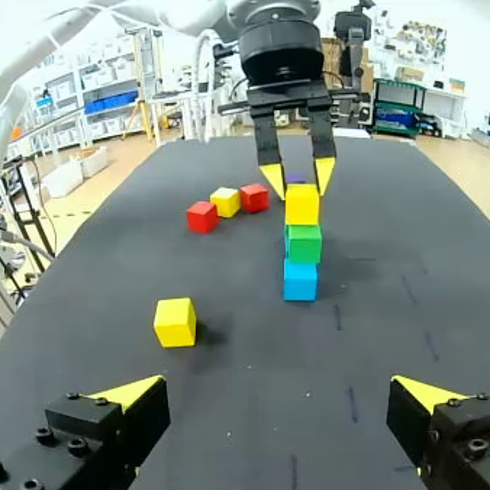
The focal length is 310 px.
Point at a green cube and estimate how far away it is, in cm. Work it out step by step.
Position in the image: (303, 239)
Edges: (303, 225), (303, 263)
Size in pixels = 263 - 225 = 38 px
True size ≈ 3.5 cm
Depth = focal length * true size / size in pixels = 310 * 3.5 / 38 = 28.6 cm
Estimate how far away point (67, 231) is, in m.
1.88
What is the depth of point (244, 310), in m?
0.29
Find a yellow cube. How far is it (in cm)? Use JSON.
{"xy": [174, 316], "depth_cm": 24.0}
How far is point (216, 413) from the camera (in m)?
0.21
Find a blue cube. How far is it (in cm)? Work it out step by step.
Position in the image: (300, 277)
Edges: (301, 264), (301, 300)
Size in pixels = 300 - 264 = 36 px
True size ≈ 3.5 cm
Depth = focal length * true size / size in pixels = 310 * 3.5 / 36 = 30.1 cm
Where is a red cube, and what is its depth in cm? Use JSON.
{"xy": [203, 212], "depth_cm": 37.3}
